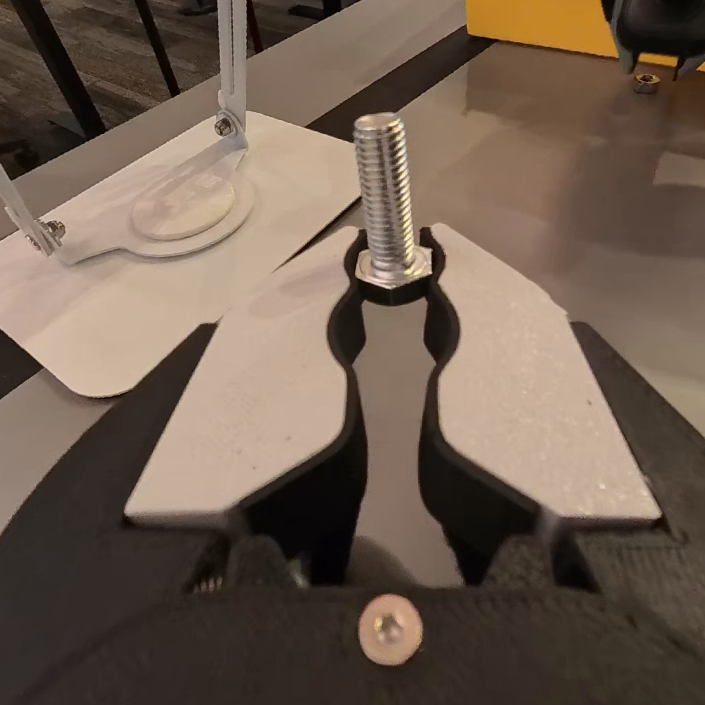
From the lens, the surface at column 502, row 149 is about 323 mm away.
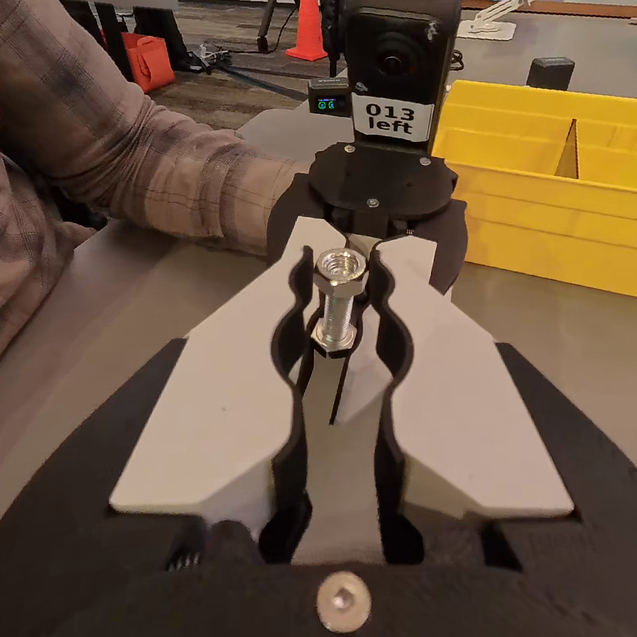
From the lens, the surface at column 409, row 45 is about 166 mm away.
